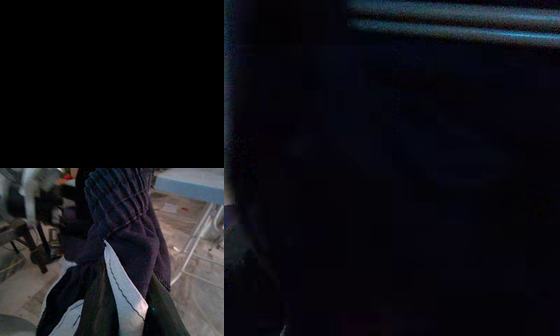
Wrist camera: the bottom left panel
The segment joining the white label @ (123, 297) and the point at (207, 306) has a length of 110.6 cm.
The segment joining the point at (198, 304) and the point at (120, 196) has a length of 108.3 cm.
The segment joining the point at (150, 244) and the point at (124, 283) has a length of 2.4 cm.
